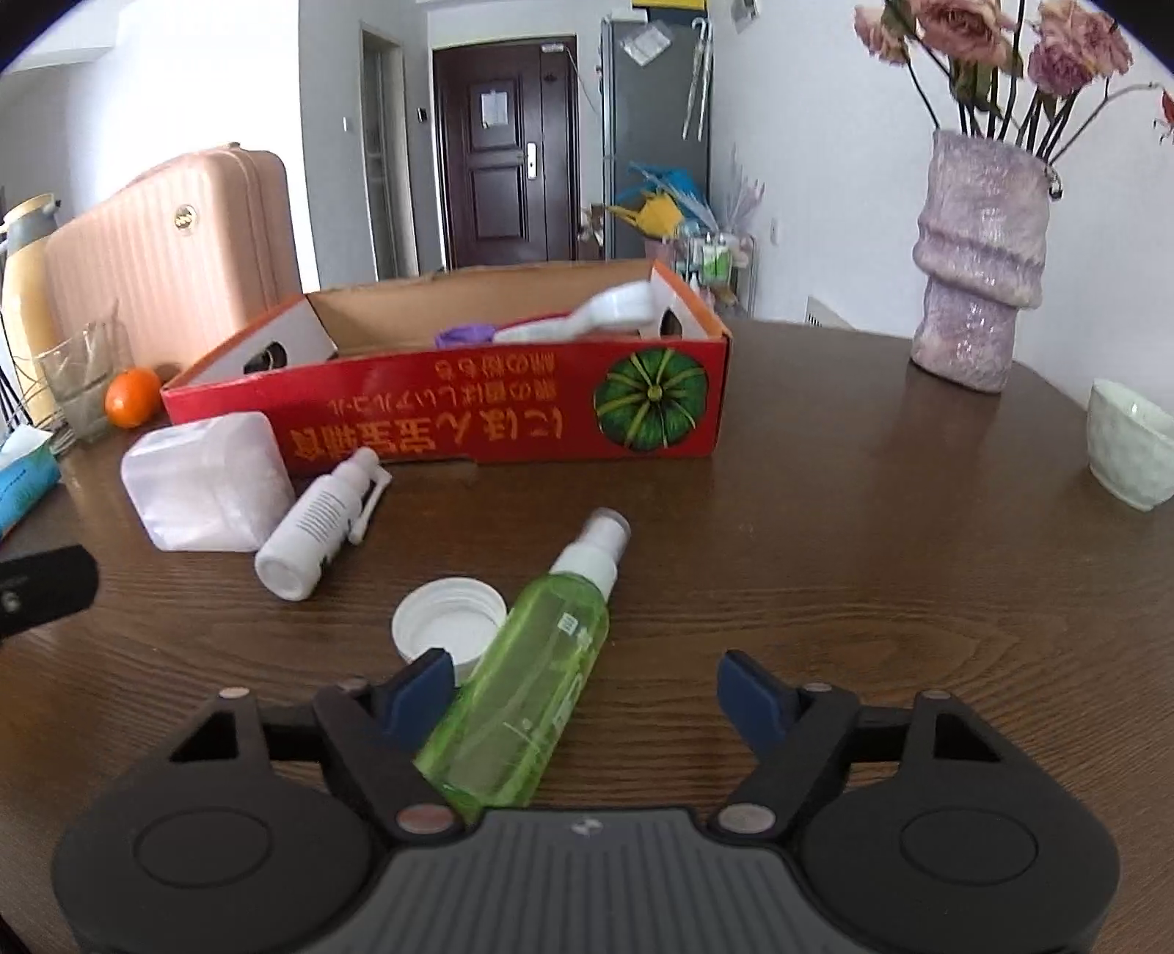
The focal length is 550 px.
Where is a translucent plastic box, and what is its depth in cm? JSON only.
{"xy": [210, 487], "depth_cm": 20.8}
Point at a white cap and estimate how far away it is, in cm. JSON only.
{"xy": [450, 621], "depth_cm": 18.3}
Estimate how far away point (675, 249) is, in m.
1.992
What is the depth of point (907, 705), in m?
0.164
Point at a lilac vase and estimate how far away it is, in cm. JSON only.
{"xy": [976, 271], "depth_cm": 33.8}
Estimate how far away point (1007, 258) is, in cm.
31.6
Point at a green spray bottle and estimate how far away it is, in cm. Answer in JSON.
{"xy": [529, 683], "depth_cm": 13.7}
